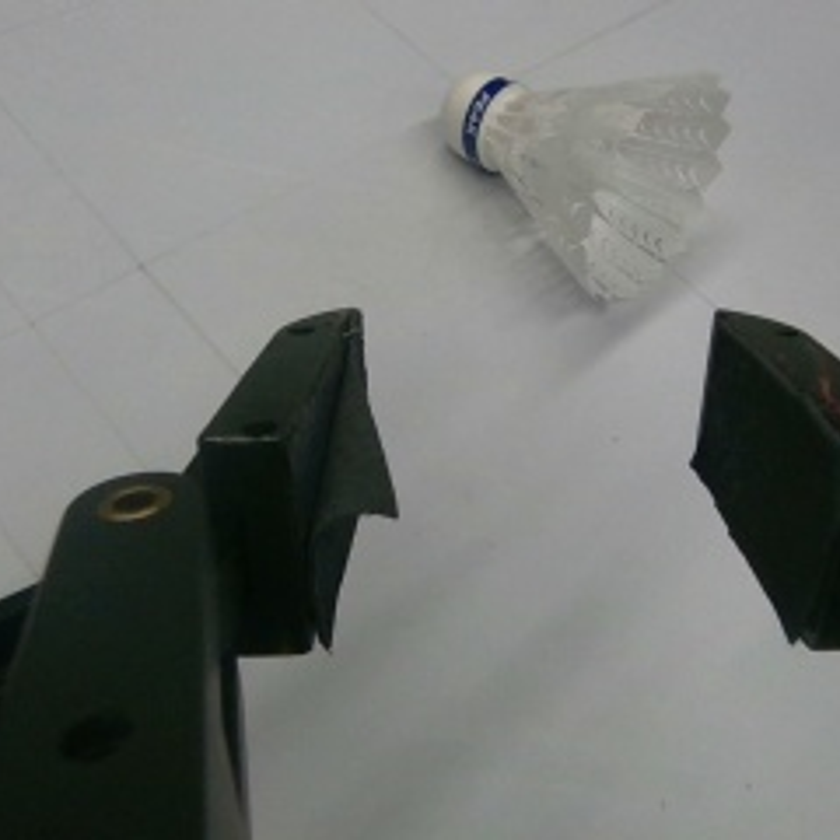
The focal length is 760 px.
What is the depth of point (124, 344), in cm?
18.9
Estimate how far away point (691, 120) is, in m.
0.20
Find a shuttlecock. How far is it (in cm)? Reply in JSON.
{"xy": [596, 155], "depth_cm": 18.1}
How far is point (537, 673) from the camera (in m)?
0.17
